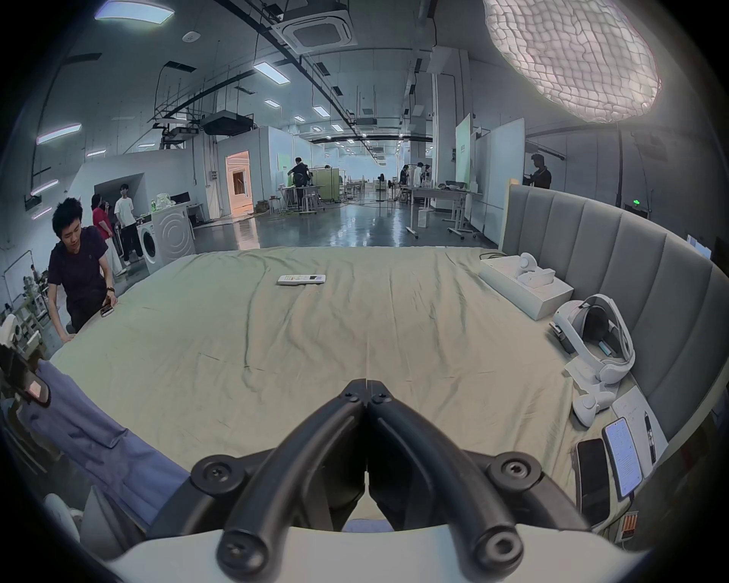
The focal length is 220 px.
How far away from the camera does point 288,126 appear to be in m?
5.717

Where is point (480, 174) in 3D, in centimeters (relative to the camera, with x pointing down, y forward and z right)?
(-211.0, 316.0, 208.1)

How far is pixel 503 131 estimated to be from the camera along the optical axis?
6.675 feet

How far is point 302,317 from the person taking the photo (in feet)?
1.691

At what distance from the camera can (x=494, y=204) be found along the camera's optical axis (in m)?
2.745

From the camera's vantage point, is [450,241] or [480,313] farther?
[450,241]

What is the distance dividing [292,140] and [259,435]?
8.339 metres

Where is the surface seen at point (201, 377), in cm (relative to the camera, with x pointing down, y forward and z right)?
(16.9, 32.4, -32.1)

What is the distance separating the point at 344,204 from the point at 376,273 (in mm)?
5990

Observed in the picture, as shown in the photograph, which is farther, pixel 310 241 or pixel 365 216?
pixel 365 216

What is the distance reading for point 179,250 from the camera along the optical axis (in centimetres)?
203.9

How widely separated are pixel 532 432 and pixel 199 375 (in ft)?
1.961

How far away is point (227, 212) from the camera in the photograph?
622.4 centimetres

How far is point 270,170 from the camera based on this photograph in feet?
18.882

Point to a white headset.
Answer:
[595,334]

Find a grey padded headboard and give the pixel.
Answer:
(615, 252)

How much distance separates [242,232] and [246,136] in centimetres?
425.7

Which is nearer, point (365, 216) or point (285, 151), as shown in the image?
point (365, 216)

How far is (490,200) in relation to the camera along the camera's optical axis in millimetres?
2862
